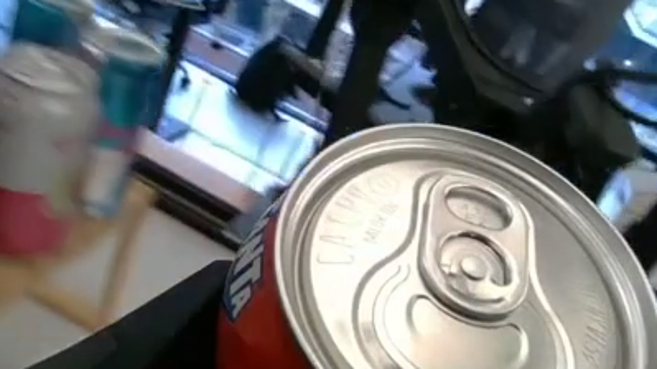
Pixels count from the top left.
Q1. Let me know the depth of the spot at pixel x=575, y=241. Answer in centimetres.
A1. ~8.3 centimetres

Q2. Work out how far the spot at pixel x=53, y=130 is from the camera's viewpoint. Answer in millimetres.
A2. ~297 millimetres

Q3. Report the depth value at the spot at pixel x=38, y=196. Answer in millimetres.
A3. ~314 millimetres

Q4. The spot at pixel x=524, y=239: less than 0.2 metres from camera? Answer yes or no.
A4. yes

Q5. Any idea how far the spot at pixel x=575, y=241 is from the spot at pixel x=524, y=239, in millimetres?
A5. ~10 millimetres

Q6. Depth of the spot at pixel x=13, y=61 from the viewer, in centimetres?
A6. ~29.5 centimetres

